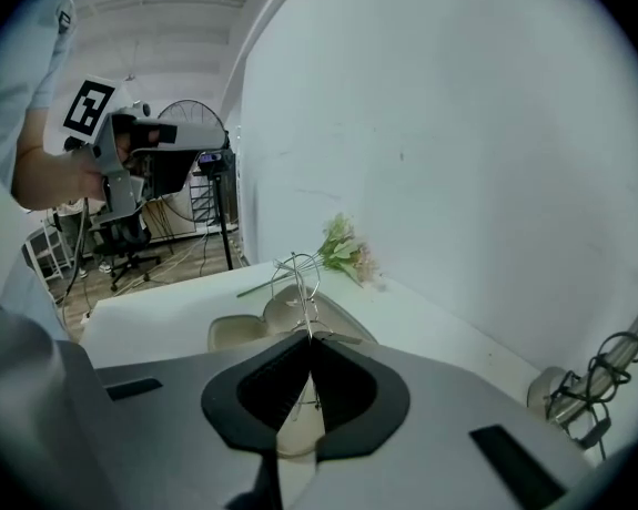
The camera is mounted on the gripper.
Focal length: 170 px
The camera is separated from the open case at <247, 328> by 21 centimeters.
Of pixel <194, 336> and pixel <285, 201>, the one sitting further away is pixel <285, 201>.
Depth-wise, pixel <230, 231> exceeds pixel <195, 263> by 86 centimeters.
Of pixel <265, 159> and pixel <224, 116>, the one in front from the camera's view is pixel <265, 159>.
